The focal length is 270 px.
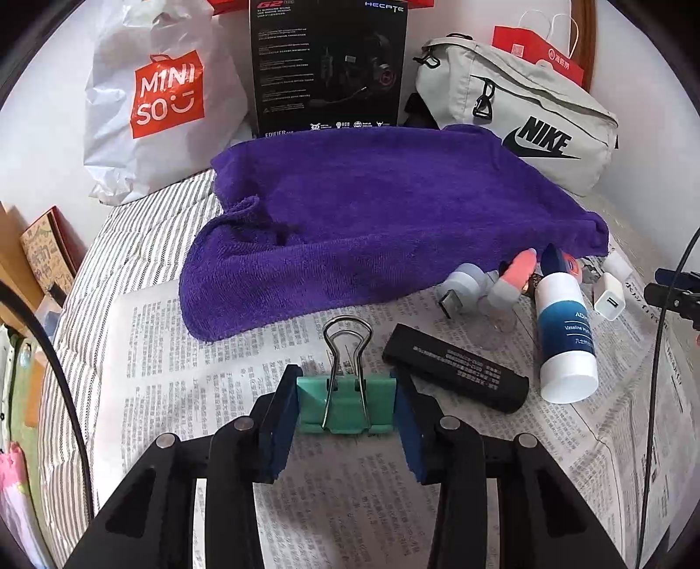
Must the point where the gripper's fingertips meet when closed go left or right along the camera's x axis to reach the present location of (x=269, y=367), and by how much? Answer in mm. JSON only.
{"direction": "left", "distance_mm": 38}

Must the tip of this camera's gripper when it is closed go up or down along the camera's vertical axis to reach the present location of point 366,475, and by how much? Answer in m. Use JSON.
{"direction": "down", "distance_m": 0.038}

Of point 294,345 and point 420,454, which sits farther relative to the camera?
point 294,345

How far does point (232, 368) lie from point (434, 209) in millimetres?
194

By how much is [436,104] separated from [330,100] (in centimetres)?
17.3

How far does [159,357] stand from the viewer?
12.6 cm

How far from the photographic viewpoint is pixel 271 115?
0.29 meters

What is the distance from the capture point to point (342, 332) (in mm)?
143

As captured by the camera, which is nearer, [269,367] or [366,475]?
[366,475]

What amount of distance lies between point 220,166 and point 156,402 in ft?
0.70

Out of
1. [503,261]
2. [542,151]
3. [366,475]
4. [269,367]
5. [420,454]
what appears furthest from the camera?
[542,151]

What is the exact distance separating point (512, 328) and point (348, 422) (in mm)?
117

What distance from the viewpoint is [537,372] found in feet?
0.41

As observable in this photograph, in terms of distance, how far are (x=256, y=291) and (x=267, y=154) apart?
19.0cm

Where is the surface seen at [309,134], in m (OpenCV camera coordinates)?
(-0.040, -0.184, 0.248)

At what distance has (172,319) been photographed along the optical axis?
0.14 m

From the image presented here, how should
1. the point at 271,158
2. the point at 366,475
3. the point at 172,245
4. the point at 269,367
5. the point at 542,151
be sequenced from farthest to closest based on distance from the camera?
the point at 542,151, the point at 271,158, the point at 172,245, the point at 269,367, the point at 366,475

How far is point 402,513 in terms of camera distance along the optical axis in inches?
3.33

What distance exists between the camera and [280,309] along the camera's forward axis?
137 mm

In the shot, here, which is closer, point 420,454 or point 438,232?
point 420,454

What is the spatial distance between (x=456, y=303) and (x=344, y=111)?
32.8 centimetres

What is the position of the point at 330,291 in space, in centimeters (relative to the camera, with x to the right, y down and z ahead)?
(-0.8, -0.6, 14.0)

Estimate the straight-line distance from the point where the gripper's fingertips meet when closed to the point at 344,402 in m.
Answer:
0.03

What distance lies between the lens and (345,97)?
0.29 m

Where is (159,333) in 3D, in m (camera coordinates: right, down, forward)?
(-0.114, 0.018, 0.135)

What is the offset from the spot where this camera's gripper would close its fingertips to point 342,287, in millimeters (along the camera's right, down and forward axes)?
(-2, -43, 10)

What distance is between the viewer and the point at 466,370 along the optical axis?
0.12m
